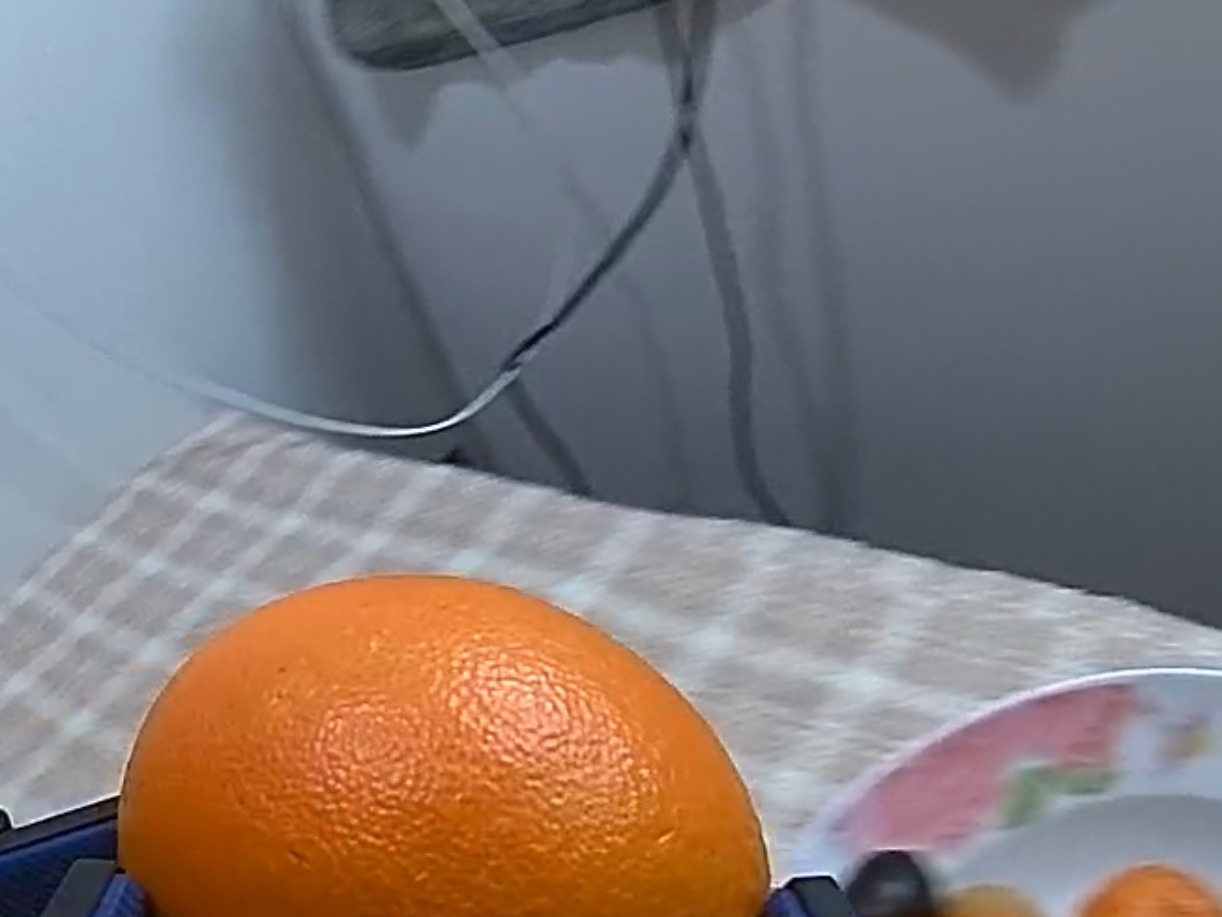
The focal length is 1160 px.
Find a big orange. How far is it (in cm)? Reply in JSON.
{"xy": [427, 837], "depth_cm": 10.5}
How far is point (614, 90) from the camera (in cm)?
45.7
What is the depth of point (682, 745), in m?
0.12
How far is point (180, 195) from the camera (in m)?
0.53
